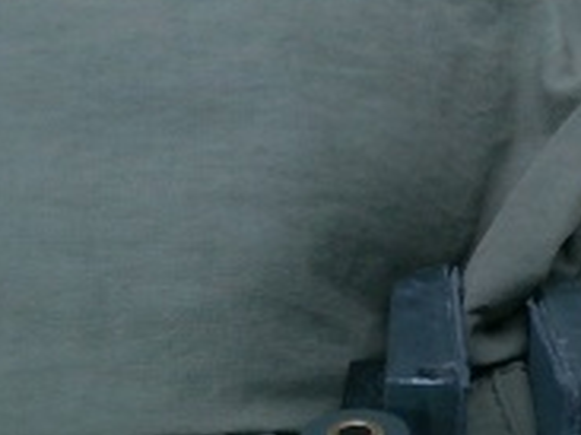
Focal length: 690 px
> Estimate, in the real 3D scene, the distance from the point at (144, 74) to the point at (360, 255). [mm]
32 millimetres
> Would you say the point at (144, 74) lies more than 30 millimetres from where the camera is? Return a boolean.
true
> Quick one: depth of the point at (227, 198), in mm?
80 millimetres
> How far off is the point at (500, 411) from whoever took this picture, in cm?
8.5 centimetres
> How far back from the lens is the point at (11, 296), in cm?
7.8 centimetres
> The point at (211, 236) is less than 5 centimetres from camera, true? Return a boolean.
false
